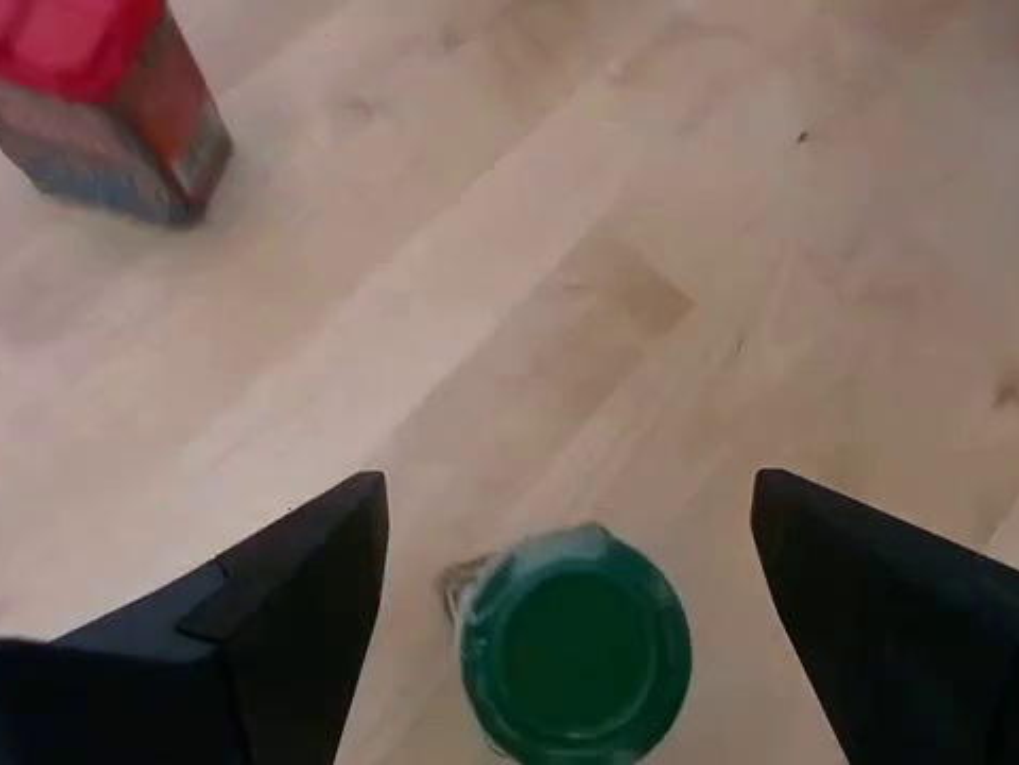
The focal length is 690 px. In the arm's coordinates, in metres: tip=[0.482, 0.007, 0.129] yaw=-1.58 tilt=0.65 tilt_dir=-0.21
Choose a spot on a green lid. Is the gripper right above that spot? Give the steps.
Green lid: at (578, 642)
Where the gripper would land: (473, 551)
Error right in the image ≈ 0.008 m
Error up in the image ≈ -0.022 m
Image right, in the arm's axes = (cos(yaw), sin(yaw)) = (cos(-1.58), sin(-1.58)) = (-0.009, -1.000)
Image up, in the arm's axes = (-sin(yaw), cos(yaw)) = (1.000, -0.009)
Move = error right · image right + error up · image up = 0.008 · (-0.009, -1.000) + (-0.022) · (1.000, -0.009) = (-0.022, -0.008) m
New position = tip + move = (0.482, 0.007) + (-0.022, -0.008) = (0.460, -0.001) m
Length of the move = √((-0.022)² + (-0.008)²) = 0.023 m
Lined up (within 0.02 m)? 0.023 ≥ 0.02, so no
